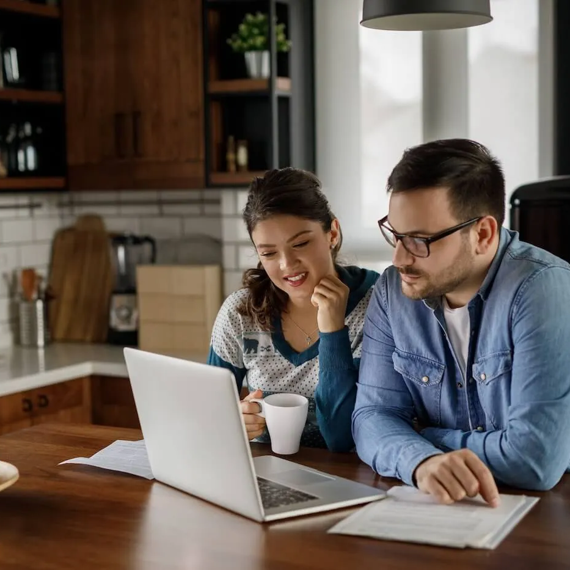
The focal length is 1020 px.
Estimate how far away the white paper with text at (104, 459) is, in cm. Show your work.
Opposite edges: (62, 461), (153, 476)
Actual size ≈ 18.3 cm
Size in the image = √((153 − 62)² + (476 − 461)²) = 92 px
Distance = focal length × actual size ÷ size in the image = 1020 × 18.3 ÷ 92 = 202.9 cm
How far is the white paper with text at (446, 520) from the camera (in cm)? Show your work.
Opposite edges: (329, 532), (537, 498)
Actual size ≈ 32.6 cm
Size in the image = √((537 − 329)² + (532 − 498)²) = 211 px
Distance = focal length × actual size ÷ size in the image = 1020 × 32.6 ÷ 211 = 157.6 cm
